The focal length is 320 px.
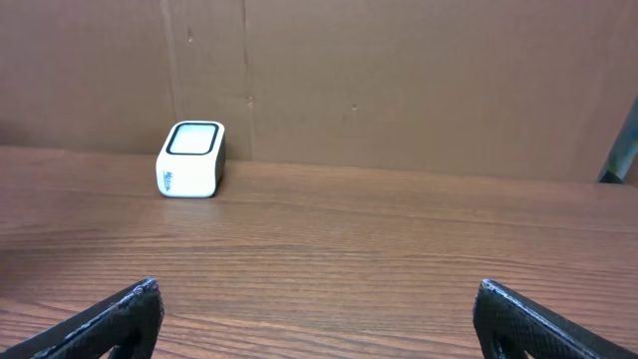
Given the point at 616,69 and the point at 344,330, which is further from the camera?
the point at 616,69

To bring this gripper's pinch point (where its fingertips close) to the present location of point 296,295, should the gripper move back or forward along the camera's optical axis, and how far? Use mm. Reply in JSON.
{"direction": "forward", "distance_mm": 240}

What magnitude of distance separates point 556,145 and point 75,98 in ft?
3.044

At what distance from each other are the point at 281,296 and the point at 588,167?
0.632m

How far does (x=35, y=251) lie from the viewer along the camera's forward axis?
0.379m

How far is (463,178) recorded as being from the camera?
24.14 inches

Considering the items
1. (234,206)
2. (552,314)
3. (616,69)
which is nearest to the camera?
(552,314)

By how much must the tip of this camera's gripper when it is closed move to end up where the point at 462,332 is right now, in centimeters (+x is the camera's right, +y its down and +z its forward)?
(13.7, 10.9, 20.5)

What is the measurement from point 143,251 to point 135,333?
0.350 metres

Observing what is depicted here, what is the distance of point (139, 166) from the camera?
60.8cm

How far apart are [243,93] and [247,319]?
42.0 centimetres

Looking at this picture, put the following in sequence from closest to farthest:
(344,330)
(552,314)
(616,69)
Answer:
(552,314)
(344,330)
(616,69)

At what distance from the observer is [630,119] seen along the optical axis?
562 millimetres

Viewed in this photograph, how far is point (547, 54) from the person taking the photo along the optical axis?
0.528 m

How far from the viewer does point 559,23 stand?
19.97 inches

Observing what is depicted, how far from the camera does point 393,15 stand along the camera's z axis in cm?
52.3

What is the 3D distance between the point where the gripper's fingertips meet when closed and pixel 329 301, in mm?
252

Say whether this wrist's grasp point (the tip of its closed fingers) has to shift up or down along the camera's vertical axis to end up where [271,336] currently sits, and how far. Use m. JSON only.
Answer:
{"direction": "down", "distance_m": 0.108}

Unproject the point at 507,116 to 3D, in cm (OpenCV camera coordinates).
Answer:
(34.5, -11.2, 57.7)

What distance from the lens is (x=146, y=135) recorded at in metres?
0.653

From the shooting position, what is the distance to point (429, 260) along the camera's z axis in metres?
0.391

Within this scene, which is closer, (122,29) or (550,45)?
(550,45)

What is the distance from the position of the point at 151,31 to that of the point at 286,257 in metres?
0.472

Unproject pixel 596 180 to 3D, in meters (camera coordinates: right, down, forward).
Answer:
(0.540, 0.005, 0.616)

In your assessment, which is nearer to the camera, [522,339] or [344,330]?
[522,339]

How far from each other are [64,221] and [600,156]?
2.925 feet

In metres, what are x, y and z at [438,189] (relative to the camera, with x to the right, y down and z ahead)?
(0.212, 0.020, 0.561)
